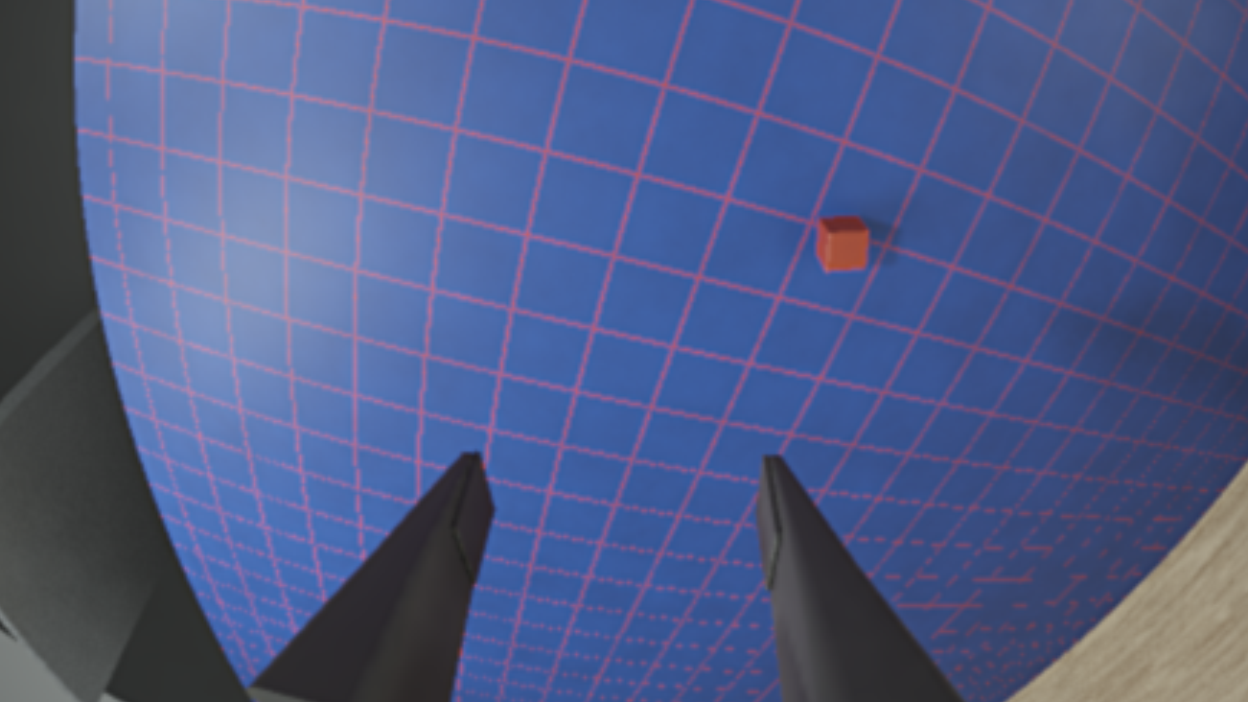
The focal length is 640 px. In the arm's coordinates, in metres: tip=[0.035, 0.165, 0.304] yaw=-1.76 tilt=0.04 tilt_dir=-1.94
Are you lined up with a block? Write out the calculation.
Block: pixel (841, 243)
Going straight down, the gripper lands at: (633, 163)
Error right in the picture: about 0.101 m
Error up in the picture: about -0.034 m
Picture right, in the arm's axes = (cos(yaw), sin(yaw)) = (cos(-1.76), sin(-1.76)) = (-0.188, -0.982)
Picture up, in the arm's axes = (-sin(yaw), cos(yaw)) = (0.982, -0.188)
Move = error right * picture right + error up * picture up = 0.101 * (-0.188, -0.982) + (-0.034) * (0.982, -0.188) = (-0.052, -0.093) m
New position = tip + move = (0.035, 0.165) + (-0.052, -0.093) = (-0.017, 0.072) m
Length of the move = sqrt((-0.052)^2 + (-0.093)^2) = 0.107 m
Lined up (within 0.02 m)? 0.107 >= 0.02, so no
